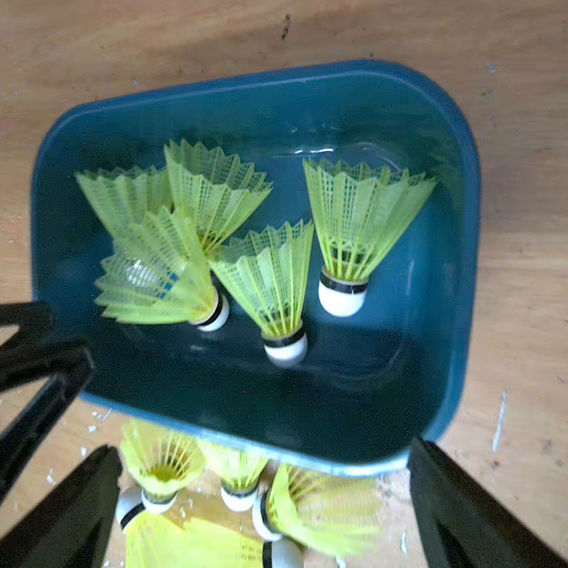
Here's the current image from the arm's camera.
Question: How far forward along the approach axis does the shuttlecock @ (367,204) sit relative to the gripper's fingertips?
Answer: Still 85mm.

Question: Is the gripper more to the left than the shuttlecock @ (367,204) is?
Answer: yes

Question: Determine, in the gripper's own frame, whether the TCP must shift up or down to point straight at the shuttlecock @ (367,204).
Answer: Move up.

